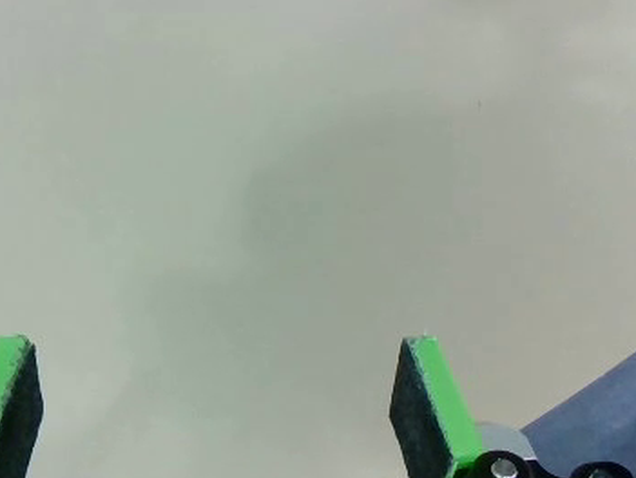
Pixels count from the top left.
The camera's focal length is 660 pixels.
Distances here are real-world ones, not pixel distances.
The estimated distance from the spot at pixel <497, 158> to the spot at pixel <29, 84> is 8 inches.
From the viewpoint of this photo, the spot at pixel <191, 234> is 11 inches away.
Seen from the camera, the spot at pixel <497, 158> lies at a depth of 12 inches.
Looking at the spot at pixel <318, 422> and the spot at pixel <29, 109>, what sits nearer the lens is the spot at pixel <29, 109>.
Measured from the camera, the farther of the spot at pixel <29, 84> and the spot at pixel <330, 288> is the spot at pixel <330, 288>.
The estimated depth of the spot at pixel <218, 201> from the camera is 11 inches.
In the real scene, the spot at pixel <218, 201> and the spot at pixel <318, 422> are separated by 5 inches, point to point.
